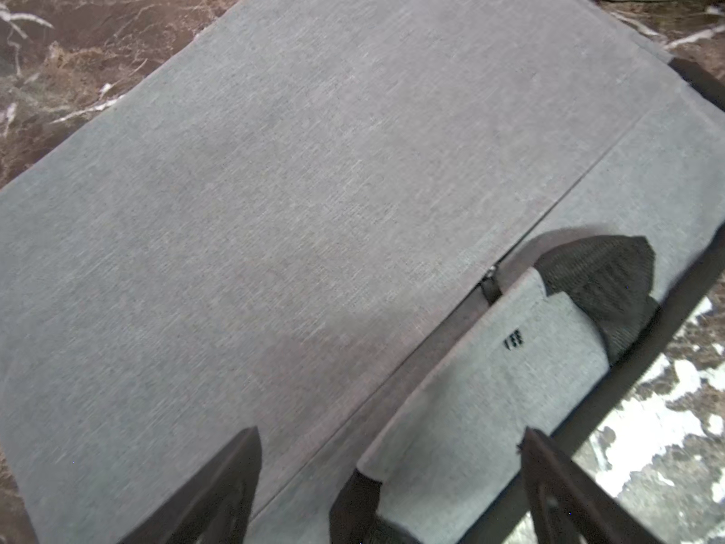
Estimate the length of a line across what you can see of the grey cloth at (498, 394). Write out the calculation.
Physical size: about 12.2 cm
Edges: (388, 519), (576, 306)
Size in the image = sqrt((576 - 388)^2 + (519 - 306)^2) = 284 px
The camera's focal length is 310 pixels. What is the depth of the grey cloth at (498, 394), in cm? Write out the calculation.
Depth = focal length * physical size / size in the image = 310 * 12.2 / 284 = 13.3 cm
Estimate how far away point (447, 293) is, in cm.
14.1
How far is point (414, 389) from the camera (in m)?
0.135
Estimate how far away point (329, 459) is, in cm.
13.7
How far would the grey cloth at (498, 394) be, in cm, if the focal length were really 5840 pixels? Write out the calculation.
Depth = focal length * physical size / size in the image = 5840 * 12.2 / 284 = 250.9 cm
